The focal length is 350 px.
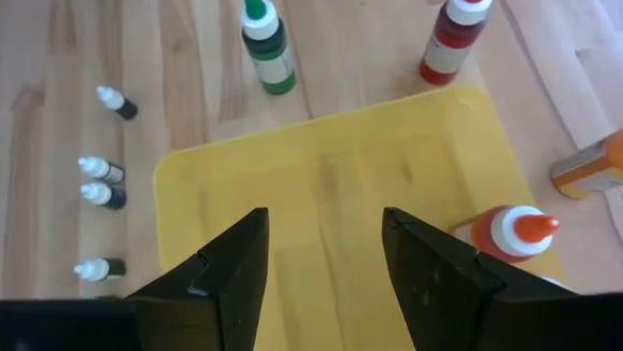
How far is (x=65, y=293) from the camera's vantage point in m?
0.305

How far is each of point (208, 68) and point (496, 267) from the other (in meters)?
0.347

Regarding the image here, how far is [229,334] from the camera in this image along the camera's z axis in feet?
0.212

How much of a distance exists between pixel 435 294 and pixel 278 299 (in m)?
0.230

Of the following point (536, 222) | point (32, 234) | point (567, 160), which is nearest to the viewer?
point (536, 222)

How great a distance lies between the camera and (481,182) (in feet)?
0.995

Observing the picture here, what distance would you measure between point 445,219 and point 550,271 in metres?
0.086

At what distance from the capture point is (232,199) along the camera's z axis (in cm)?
31.6

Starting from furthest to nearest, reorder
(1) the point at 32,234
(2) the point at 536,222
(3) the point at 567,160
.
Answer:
1. (1) the point at 32,234
2. (3) the point at 567,160
3. (2) the point at 536,222

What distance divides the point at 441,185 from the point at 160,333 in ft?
0.974

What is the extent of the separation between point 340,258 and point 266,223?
21.0 cm

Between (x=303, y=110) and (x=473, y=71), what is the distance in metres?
0.165

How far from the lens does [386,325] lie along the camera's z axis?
0.279m

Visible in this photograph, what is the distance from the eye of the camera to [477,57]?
0.337m

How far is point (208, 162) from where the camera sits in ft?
0.975

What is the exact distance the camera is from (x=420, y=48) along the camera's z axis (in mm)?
345

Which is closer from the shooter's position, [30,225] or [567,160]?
[567,160]

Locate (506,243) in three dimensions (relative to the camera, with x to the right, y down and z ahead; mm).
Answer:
(107, 38, 197)

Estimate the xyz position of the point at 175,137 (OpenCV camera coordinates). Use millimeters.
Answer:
(-135, -38, 341)

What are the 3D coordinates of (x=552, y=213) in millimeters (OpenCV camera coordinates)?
(197, 31, 293)

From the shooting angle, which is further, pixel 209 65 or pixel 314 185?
pixel 209 65

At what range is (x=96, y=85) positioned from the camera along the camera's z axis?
36.3 centimetres
